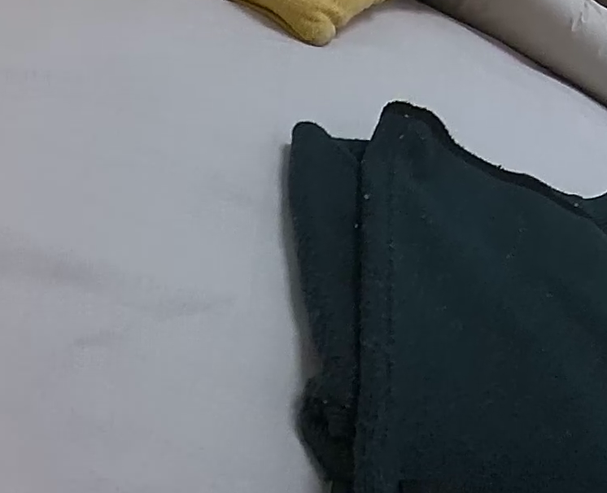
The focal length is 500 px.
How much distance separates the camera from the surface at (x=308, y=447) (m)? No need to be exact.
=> 0.12 m.
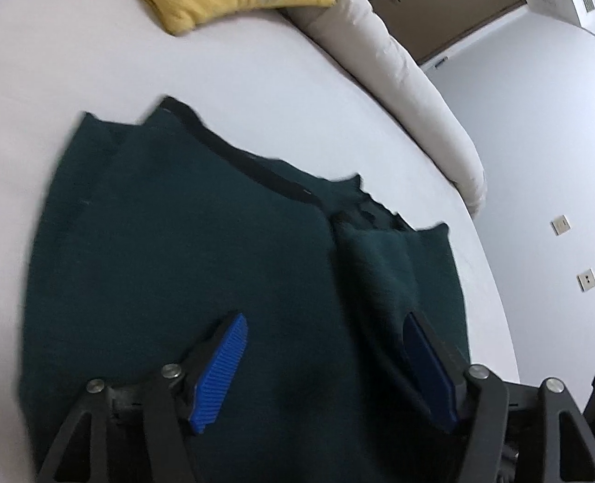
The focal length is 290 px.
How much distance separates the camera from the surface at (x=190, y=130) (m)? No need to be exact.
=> 0.16 m.
